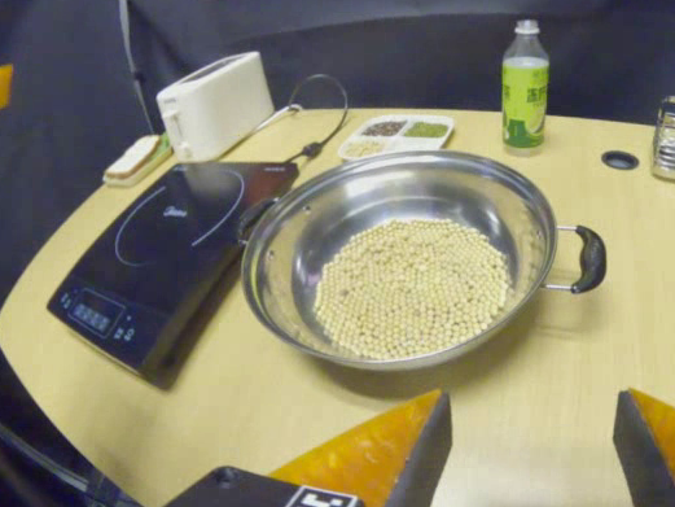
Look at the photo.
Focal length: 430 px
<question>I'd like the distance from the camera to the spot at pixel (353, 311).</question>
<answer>~37.6 centimeters</answer>
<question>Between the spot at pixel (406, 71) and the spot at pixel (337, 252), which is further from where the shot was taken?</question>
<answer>the spot at pixel (406, 71)</answer>
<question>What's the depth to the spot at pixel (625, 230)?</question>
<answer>~36.5 centimeters</answer>
